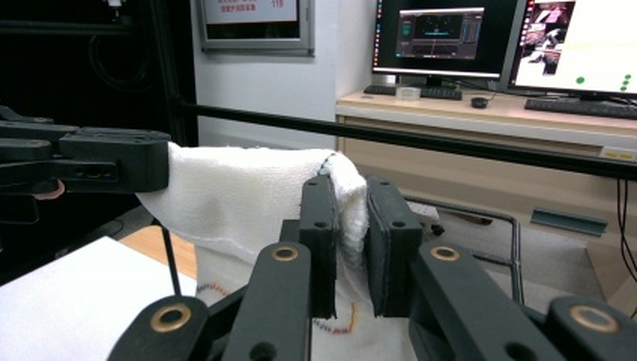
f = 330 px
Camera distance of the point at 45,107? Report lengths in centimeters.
122.4cm
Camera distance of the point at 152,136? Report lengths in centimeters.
15.1cm
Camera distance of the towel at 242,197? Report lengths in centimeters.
13.3cm
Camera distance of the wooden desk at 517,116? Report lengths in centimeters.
112.8cm
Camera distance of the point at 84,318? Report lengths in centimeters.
46.4cm
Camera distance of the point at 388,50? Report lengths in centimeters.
164.4cm
